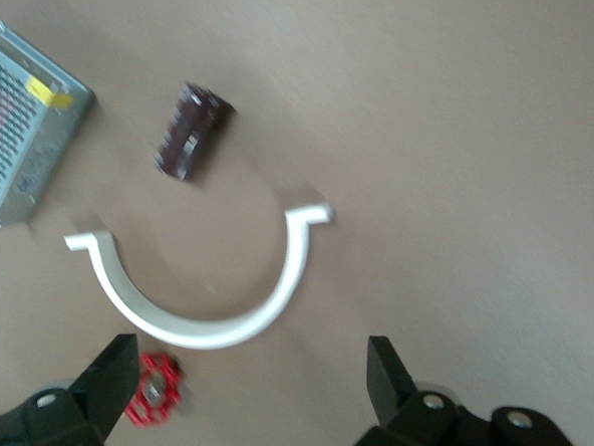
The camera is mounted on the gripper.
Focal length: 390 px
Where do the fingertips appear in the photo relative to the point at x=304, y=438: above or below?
above
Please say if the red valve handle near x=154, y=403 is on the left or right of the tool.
left
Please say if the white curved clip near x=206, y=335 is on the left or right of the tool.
left
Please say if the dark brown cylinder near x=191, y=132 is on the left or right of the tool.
left
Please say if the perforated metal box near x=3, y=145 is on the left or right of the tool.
left
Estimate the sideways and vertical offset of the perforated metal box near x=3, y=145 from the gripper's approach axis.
left: 18.6 cm, up: 9.8 cm
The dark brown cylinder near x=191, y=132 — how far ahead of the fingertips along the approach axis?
approximately 10.3 cm
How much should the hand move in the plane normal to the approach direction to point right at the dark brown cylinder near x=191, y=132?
left: 4.7 cm, up: 10.5 cm
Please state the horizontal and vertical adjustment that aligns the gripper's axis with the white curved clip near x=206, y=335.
left: 4.3 cm, down: 4.3 cm
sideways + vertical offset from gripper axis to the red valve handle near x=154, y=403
left: 8.2 cm, down: 9.3 cm
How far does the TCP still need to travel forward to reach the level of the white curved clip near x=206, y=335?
approximately 12.4 cm
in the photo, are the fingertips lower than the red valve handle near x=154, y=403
no
